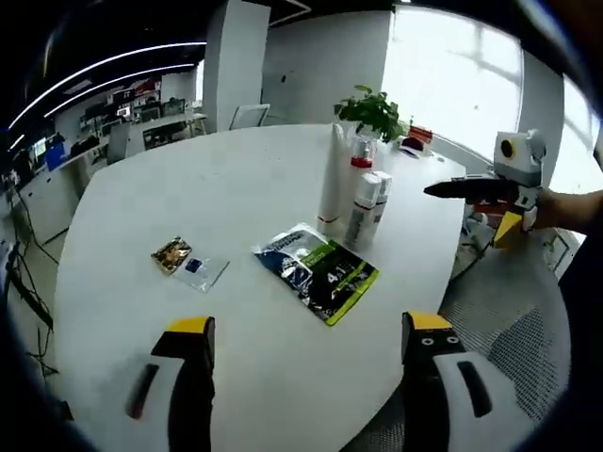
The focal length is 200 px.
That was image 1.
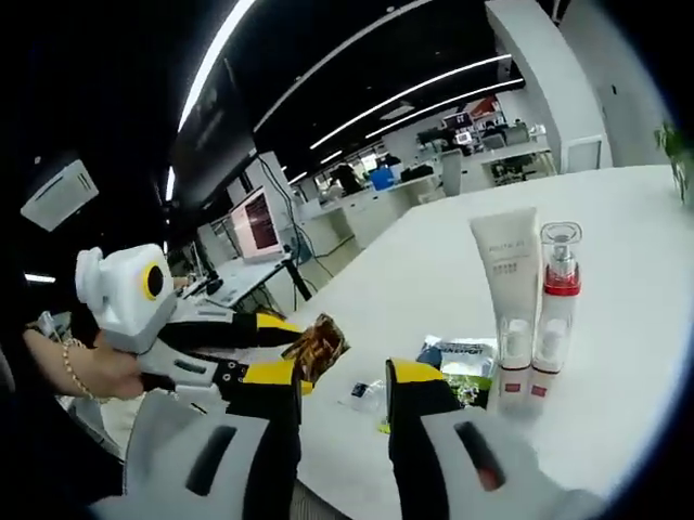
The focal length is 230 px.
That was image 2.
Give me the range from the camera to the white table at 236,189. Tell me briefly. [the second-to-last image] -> It's about 441mm away.
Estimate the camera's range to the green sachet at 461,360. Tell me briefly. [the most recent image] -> Roughly 249mm from the viewpoint.
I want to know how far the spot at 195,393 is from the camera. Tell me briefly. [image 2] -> 111mm.
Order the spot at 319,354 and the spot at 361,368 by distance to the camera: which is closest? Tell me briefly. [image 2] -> Pretty sure it's the spot at 319,354.
